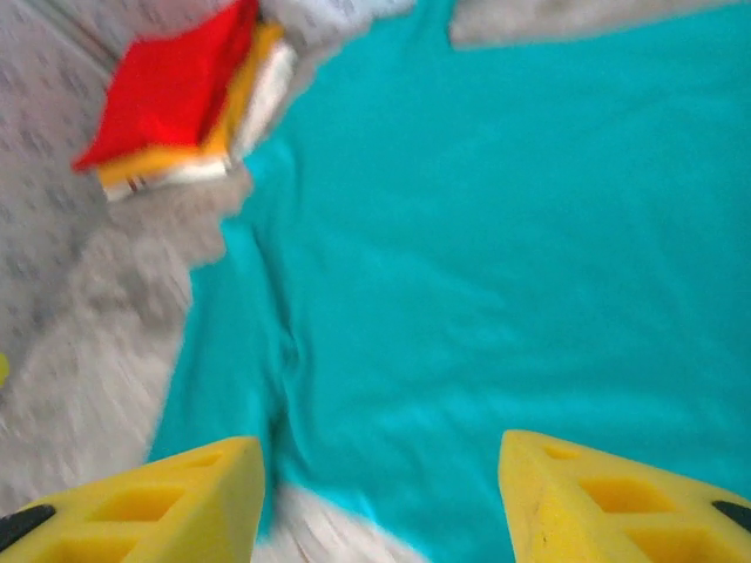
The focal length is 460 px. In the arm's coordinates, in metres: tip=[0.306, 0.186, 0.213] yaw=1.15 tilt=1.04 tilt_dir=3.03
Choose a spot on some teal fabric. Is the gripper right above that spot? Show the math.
Teal fabric: at (491, 241)
Spot straight below the gripper: (553, 507)
Error right in the image ≈ -0.007 m
Error up in the image ≈ 0.175 m
Image right, in the arm's axes = (cos(yaw), sin(yaw)) = (cos(1.15), sin(1.15)) = (0.408, 0.913)
Image up, in the arm's axes = (-sin(yaw), cos(yaw)) = (-0.913, 0.408)
Move = error right × image right + error up × image up = -0.007 × (0.408, 0.913) + 0.175 × (-0.913, 0.408) = (-0.163, 0.065) m
Goal = tip + move = (0.306, 0.186) + (-0.163, 0.065) = (0.143, 0.251) m
Length of the move = √((-0.163)² + 0.065²) = 0.175 m
Lined up (within 0.02 m)? 0.175 ≥ 0.02, so no
